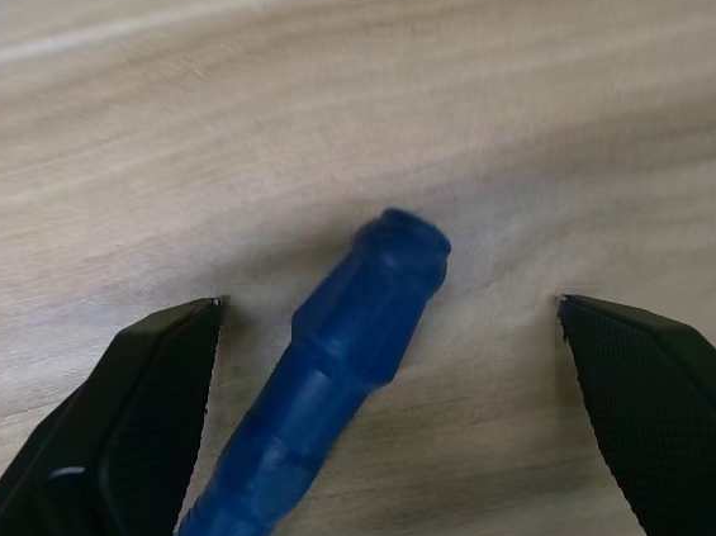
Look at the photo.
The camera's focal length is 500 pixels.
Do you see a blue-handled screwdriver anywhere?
yes
